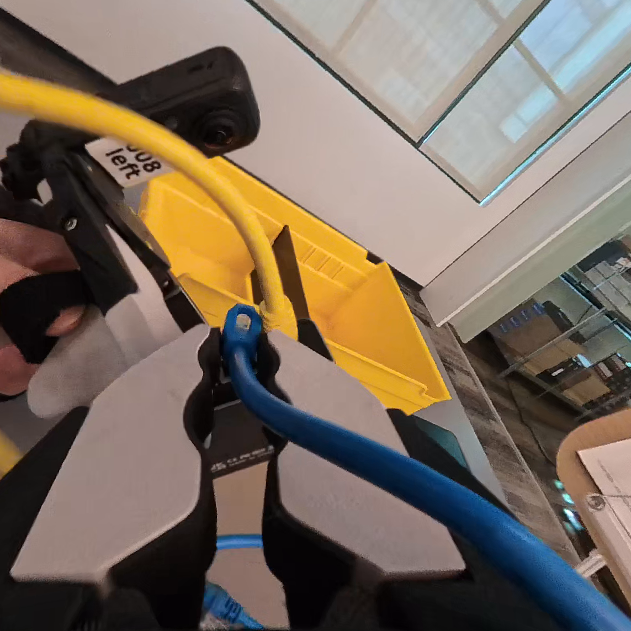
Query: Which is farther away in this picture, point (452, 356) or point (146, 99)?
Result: point (452, 356)
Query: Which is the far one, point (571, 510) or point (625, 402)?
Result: point (625, 402)
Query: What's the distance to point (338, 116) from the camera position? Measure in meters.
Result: 2.83 metres
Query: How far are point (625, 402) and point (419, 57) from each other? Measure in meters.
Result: 3.50 metres
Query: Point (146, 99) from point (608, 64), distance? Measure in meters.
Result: 3.64 metres
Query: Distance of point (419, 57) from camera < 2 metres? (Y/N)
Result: N
